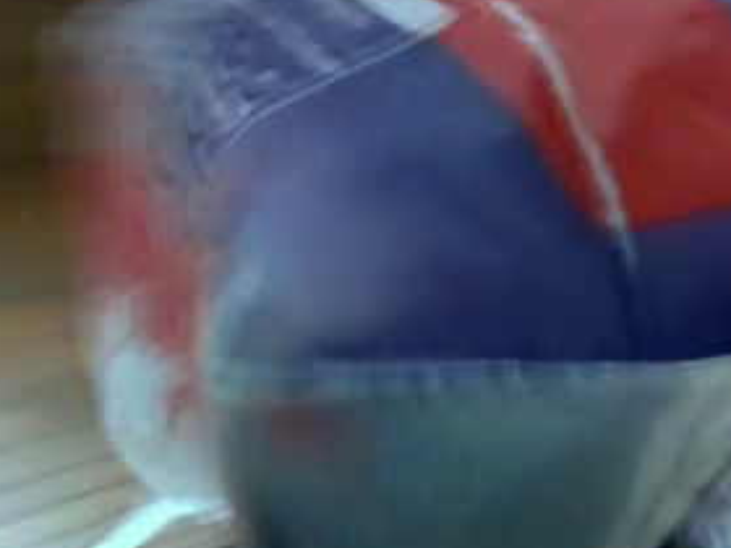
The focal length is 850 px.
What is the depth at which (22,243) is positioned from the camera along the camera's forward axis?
0.522 ft

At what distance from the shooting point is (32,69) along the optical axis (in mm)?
159

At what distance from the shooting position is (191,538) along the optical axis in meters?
0.174

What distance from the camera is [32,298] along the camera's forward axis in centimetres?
16.0

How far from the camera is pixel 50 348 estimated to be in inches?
6.37

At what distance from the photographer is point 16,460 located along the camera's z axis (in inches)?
6.27

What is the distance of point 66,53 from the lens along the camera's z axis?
16.2 cm

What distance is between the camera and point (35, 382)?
160 millimetres

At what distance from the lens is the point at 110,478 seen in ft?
0.549
